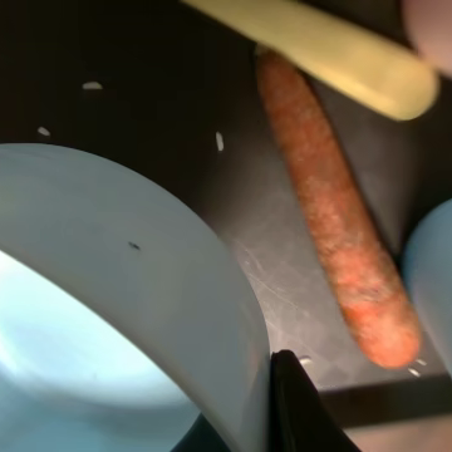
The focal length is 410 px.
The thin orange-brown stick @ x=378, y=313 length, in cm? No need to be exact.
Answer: 13 cm.
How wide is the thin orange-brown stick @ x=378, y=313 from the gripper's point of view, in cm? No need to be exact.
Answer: 2 cm.
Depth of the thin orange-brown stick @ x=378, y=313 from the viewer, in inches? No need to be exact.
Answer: 6 in.
